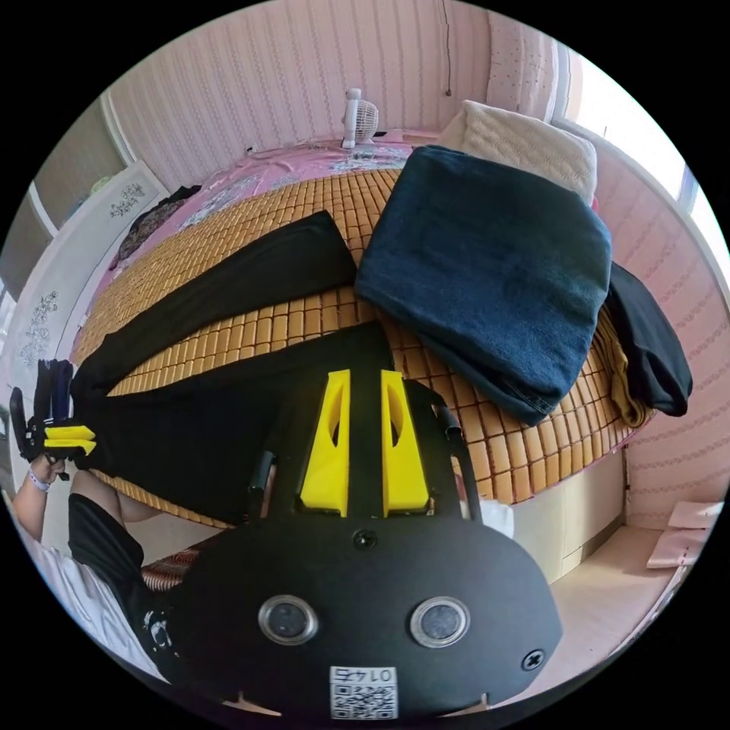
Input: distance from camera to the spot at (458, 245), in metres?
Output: 0.202 m.
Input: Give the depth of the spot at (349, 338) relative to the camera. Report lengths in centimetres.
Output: 26.0 cm.
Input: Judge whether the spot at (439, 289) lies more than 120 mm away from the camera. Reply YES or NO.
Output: YES.
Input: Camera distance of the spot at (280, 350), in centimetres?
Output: 26.1 cm.
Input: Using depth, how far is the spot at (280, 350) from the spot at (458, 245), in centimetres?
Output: 24.8 cm.
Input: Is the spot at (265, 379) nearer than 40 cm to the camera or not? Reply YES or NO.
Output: YES.
